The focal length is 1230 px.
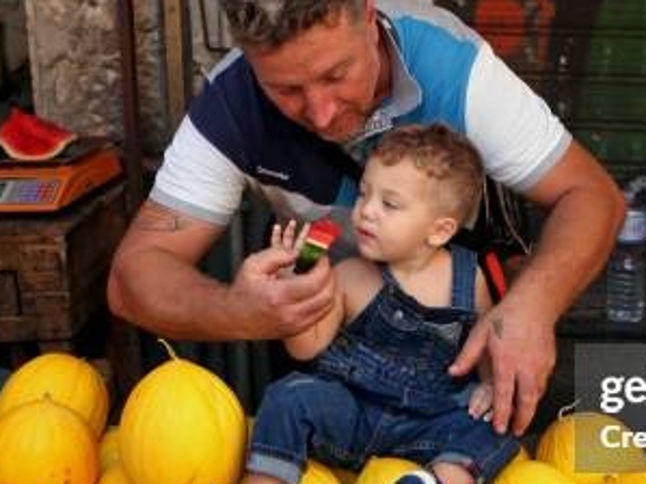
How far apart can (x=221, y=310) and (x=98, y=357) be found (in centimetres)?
238

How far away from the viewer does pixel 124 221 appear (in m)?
4.40

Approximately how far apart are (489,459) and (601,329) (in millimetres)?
2963

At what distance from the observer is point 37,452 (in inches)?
88.0

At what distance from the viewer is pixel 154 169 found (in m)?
4.71

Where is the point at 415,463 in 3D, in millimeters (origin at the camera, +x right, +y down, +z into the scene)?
(177, 423, 2340)

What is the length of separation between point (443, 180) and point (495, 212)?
0.35 meters

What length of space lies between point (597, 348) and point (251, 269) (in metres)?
3.26

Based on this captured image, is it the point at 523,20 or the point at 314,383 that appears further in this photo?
the point at 523,20

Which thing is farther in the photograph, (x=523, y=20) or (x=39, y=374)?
(x=523, y=20)

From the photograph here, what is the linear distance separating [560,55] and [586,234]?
8.42 feet

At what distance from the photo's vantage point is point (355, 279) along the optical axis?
8.54 feet

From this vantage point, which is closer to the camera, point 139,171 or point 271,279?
point 271,279

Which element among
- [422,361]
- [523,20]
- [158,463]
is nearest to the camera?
[158,463]

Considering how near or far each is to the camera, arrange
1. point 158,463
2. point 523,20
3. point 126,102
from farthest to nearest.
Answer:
point 523,20
point 126,102
point 158,463

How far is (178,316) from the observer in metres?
2.50

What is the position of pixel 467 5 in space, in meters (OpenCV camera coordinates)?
(0.58, -0.96, 4.96)

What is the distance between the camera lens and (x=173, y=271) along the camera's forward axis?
102 inches

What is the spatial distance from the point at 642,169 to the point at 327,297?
3.08 m

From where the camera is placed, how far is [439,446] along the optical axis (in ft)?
7.67

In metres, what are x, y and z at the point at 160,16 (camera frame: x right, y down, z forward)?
(-0.61, -0.85, 4.75)

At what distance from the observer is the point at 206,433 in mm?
2168

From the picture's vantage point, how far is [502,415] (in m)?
2.28
